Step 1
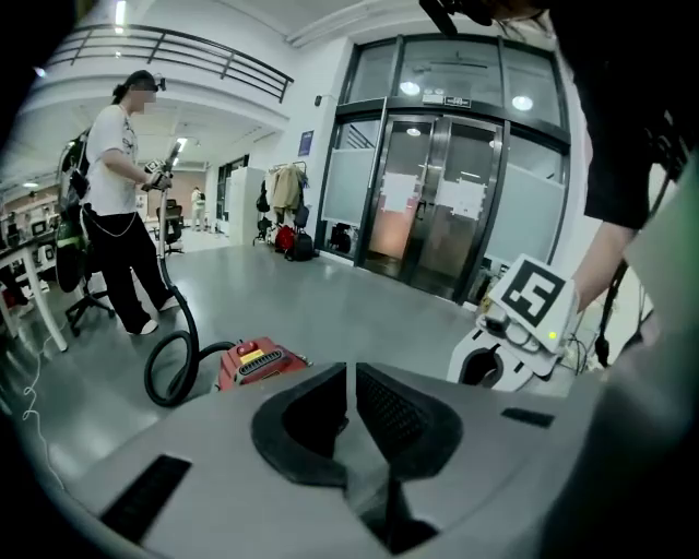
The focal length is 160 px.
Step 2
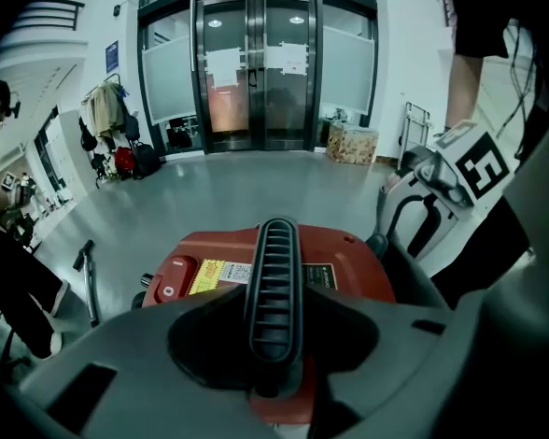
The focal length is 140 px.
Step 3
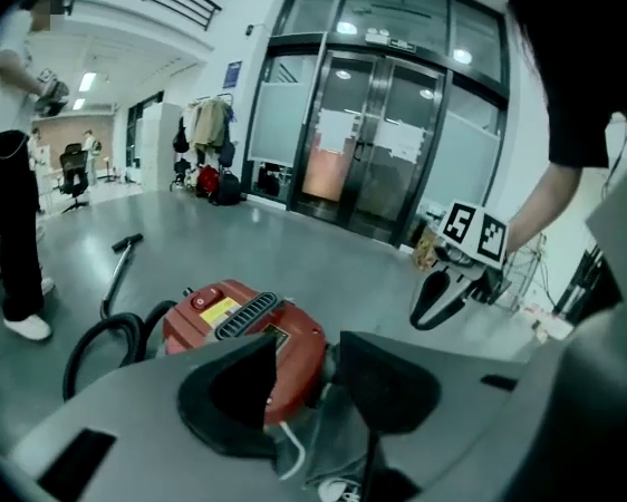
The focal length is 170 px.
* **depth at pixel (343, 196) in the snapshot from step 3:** 2.25 m
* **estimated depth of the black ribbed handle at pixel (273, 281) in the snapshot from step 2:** 0.10 m
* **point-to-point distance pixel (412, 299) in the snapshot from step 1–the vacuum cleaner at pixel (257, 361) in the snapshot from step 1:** 1.87 m
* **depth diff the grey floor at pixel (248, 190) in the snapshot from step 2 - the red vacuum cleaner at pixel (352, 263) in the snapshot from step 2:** 1.01 m
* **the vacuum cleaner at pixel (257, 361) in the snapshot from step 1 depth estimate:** 0.34 m
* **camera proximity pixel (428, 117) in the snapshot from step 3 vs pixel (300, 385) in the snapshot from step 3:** Pixel (300, 385) in the snapshot from step 3
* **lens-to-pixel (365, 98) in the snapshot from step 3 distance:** 1.65 m
